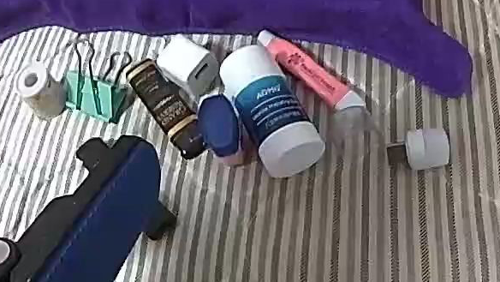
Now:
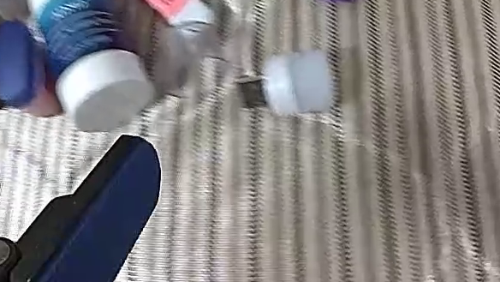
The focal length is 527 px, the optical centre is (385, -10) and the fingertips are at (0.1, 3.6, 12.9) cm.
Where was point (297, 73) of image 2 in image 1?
[427, 141]
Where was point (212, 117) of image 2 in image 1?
[363, 170]
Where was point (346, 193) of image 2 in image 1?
[454, 220]
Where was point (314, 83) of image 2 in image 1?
[439, 148]
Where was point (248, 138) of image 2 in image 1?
[389, 184]
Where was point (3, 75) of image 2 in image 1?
[210, 135]
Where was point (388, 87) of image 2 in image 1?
[481, 155]
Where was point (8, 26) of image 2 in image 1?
[214, 99]
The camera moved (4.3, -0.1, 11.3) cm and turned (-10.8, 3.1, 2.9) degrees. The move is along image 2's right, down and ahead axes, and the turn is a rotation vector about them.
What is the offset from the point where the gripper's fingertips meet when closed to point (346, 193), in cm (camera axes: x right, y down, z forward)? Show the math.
Same point in image 1: (454, 220)
Lens distortion: too large to triangulate
Depth ≈ 18.2 cm
Right of the camera ≈ -1.4 cm
Down from the camera ≈ 7.4 cm
Offset = (right, down, depth) − fingertips = (-1.4, 7.4, 18.2) − (0.1, 3.6, 12.9) = (-1.5, 3.8, 5.3) cm
Between the fingers? no
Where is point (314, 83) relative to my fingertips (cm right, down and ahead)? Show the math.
Same point in image 1: (439, 148)
Lens distortion: small
With the camera's turn undone = (439, 148) rotated by (10.8, -3.1, -2.9) degrees = (414, 42)
Shift in x = 414 − 314 = 100 px
Pixels from centre = 414 − 385 = 29 px
Depth = (focal length × move right − pixels from centre × move ahead) / shift = (527 × 4.3 − 29 × 11.3) / 100 = (2266.1 − 327.7) / 100 = 1938.4 / 100 = 19.4 cm
Right of the camera = (x − centre x) × depth / focal length = (314 − 385) × 19.4 / 527 = -2.6 cm
Down from the camera = (y − centre y) × depth / focal length = (83 − (-10)) × 19.4 / 527 = 3.4 cm
Offset = (right, down, depth) − fingertips = (-2.6, 3.4, 19.4) − (0.1, 3.6, 12.9) = (-2.7, -0.2, 6.5) cm
Between the fingers? no
